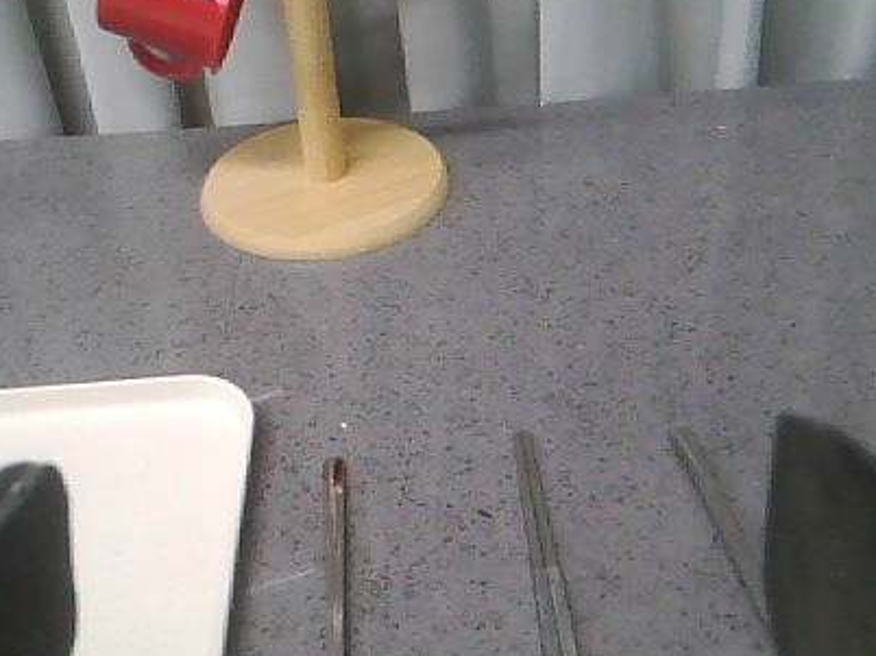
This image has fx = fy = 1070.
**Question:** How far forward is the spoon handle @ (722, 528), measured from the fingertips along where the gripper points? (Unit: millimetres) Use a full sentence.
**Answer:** The remaining forward travel before the fingers are even with the spoon handle @ (722, 528) is 253 millimetres.

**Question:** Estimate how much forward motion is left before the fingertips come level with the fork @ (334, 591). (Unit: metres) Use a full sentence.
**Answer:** Only counting the approach direction, the fork @ (334, 591) is forward of the fingertip plane by 0.233 metres.

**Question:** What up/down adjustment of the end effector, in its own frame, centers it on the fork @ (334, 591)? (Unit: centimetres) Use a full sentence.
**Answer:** The TCP, moving up or down in the end effector's frame to center on the fork @ (334, 591), needs to go 19.4 centimetres down.

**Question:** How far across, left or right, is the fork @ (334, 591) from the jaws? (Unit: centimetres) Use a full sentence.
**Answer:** I need to move sideways to line up with the fork @ (334, 591), and the move is 3.1 centimetres to the left.

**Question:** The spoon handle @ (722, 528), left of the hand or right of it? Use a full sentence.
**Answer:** For alignment with the spoon handle @ (722, 528), the direction of travel is right.

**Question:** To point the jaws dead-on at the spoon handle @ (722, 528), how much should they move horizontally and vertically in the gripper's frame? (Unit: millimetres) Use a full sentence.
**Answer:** The sideways and vertical offset from the gripper's axis to the spoon handle @ (722, 528) is 117 millimetres to the right and 179 millimetres down.

